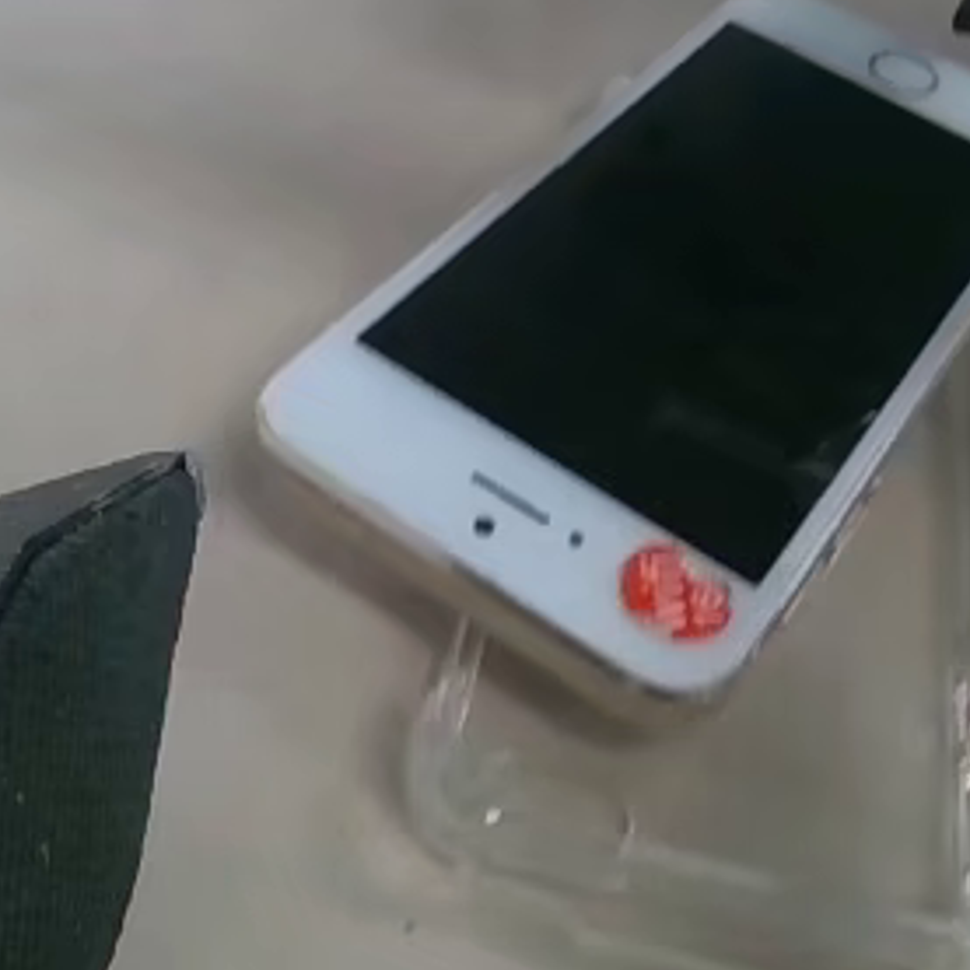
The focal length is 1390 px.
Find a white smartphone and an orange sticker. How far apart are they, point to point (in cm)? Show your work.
White smartphone: pixel (625, 404), depth ~ 15.6 cm
Orange sticker: pixel (681, 600), depth ~ 13.9 cm
Gap in the image plane ~ 2.1 cm
Depth gap = 15.6 - 13.9 = 1.7 cm
Total distance = sqrt(gap in the image plane**2 + depth gap**2) = sqrt(2.1**2 + 1.7**2) = 2.7 cm
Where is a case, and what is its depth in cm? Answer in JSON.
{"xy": [814, 852], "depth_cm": 13.4}
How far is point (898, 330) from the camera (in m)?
0.169
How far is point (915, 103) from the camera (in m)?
0.200
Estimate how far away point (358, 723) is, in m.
0.134
